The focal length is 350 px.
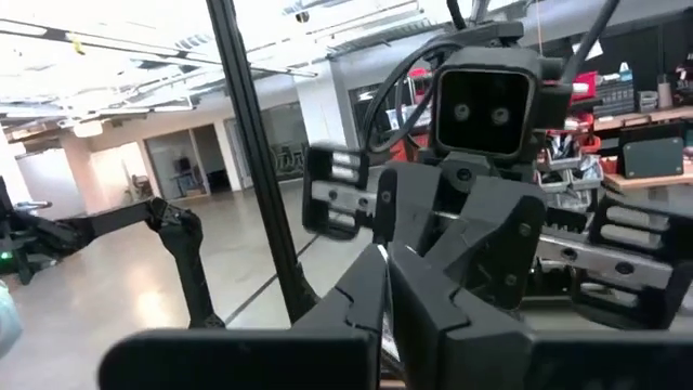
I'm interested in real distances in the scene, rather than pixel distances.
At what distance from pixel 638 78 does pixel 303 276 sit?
183.42 inches

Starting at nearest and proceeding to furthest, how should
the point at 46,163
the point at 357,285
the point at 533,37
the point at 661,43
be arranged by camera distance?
the point at 357,285, the point at 661,43, the point at 533,37, the point at 46,163

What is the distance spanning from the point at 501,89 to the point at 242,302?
3127mm

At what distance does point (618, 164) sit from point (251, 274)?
3.080m

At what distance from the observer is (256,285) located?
326.4cm

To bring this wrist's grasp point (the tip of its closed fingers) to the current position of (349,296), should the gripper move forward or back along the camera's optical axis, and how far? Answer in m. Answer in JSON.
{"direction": "back", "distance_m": 0.040}

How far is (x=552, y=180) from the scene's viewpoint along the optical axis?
192.5 cm

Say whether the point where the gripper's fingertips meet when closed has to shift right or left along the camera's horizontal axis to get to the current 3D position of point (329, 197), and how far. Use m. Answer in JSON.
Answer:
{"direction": "left", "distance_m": 0.022}

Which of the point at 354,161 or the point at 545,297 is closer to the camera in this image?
the point at 354,161

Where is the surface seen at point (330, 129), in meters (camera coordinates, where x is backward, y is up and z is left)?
(-5.788, 1.115, 0.280)

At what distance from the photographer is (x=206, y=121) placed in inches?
219.22

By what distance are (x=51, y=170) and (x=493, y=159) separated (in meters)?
6.351

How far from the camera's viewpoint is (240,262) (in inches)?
153.79

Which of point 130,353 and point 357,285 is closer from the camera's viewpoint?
point 130,353

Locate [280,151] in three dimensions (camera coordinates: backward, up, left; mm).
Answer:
(-5843, 766, 1112)

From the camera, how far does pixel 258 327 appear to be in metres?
2.547

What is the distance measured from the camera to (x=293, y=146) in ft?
19.168

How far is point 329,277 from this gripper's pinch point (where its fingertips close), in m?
3.137

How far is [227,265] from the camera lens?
3.878 m

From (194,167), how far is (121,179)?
3.487 ft

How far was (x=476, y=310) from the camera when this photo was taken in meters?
0.064

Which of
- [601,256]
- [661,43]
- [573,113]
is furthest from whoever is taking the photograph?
[661,43]

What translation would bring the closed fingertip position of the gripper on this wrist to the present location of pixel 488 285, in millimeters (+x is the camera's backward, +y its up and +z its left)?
(-48, -21, -53)

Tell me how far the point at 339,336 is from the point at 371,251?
62 mm

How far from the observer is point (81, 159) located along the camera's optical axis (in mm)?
5158

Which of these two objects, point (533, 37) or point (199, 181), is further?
point (199, 181)

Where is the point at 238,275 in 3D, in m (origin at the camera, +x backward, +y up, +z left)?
(-3.578, -0.802, 1.114)
